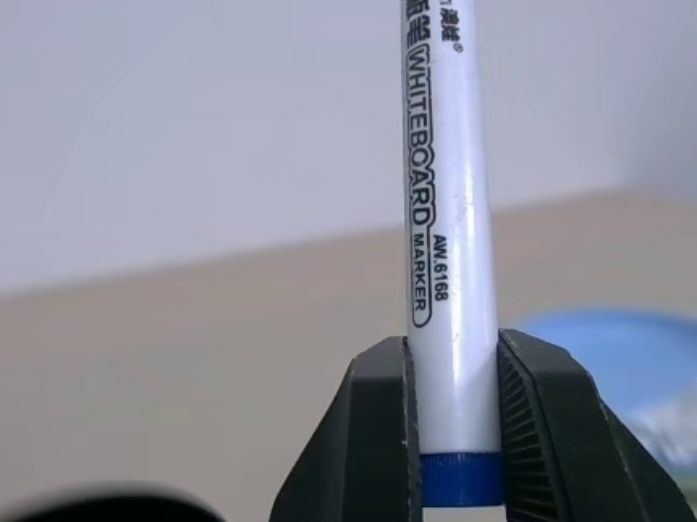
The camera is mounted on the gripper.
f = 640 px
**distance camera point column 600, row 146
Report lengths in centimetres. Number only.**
84.6

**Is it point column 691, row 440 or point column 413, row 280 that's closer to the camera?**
point column 413, row 280

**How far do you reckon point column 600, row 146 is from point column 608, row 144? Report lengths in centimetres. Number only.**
1.4

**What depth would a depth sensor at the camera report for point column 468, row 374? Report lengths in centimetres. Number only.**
9.1

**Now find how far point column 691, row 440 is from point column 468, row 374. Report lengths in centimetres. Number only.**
26.4

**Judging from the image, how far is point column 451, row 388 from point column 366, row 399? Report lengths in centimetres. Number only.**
2.1

